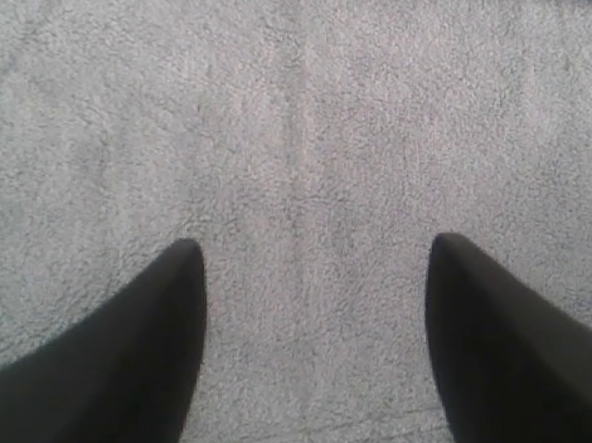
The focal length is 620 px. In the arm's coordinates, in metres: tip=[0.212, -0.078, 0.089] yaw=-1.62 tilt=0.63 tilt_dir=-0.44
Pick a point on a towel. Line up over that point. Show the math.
Towel: pixel (307, 72)
Spot straight below the gripper: (248, 297)
Gap right in the image ≈ 0.021 m
Gap up in the image ≈ 0.082 m
Image right, in the arm's axes = (cos(yaw), sin(yaw)) = (cos(-1.62), sin(-1.62)) = (-0.049, -0.999)
Image up, in the arm's axes = (-sin(yaw), cos(yaw)) = (0.999, -0.049)
Move = gap right · image right + gap up · image up = 0.021 · (-0.049, -0.999) + 0.082 · (0.999, -0.049) = (0.081, -0.025) m
Goal = tip + move = (0.212, -0.078) + (0.081, -0.025) = (0.293, -0.103) m
Length of the move = √(0.081² + (-0.025)²) = 0.085 m
Lined up before moving (within 0.02 m)? 0.085 ≥ 0.02, so no
